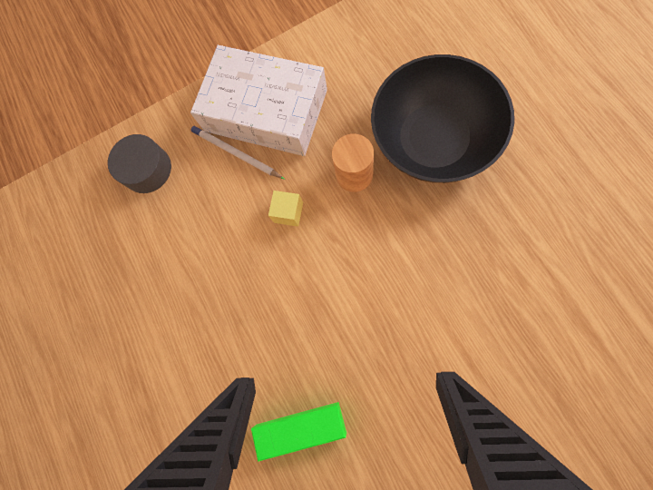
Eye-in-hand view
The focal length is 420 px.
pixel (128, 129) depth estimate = 17.6 in
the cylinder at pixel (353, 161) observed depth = 14.2 in
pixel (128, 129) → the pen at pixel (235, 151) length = 5.0 in
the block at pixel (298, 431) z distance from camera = 13.5 in
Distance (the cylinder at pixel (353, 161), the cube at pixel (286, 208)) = 3.0 in
